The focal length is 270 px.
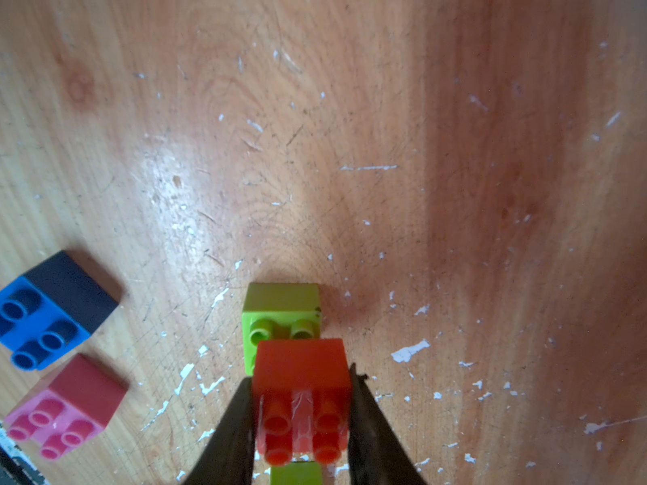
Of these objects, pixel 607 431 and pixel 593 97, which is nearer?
pixel 593 97

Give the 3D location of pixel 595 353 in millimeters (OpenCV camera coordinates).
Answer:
(145, 55, 159)

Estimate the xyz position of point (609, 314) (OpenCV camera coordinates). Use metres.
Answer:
(0.143, 0.034, 0.149)

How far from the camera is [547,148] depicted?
0.368ft

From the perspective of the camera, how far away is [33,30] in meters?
0.079

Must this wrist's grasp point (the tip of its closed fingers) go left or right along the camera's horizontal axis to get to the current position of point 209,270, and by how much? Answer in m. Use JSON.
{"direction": "left", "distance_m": 0.044}

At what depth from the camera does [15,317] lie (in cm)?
9.2

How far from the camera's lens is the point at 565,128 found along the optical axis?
110mm

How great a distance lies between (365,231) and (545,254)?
0.084m

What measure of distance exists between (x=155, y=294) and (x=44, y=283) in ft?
0.125

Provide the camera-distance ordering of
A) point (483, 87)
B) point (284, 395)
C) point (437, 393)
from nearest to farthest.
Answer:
point (284, 395) → point (483, 87) → point (437, 393)

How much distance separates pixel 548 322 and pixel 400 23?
0.148 m

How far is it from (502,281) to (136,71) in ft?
0.557

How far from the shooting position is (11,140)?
89mm

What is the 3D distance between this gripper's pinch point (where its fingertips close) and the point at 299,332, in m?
0.020

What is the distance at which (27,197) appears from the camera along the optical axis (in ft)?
0.318

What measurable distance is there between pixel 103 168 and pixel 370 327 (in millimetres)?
131

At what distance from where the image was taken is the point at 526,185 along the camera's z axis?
4.61 inches

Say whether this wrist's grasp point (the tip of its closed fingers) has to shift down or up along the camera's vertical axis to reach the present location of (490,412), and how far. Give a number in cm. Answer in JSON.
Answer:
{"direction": "down", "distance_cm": 4.5}

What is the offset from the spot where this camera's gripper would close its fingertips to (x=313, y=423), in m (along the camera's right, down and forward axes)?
(0.004, 0.001, -0.014)

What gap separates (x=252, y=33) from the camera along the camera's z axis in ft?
0.283

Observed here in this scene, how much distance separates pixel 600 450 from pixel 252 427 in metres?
0.241

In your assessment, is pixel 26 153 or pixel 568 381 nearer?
pixel 26 153

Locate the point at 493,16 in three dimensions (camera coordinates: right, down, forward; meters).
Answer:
(0.056, -0.070, 0.093)

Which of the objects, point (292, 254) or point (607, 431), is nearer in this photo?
point (292, 254)

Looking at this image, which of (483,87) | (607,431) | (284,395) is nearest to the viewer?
(284,395)

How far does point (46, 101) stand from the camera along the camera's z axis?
86 millimetres
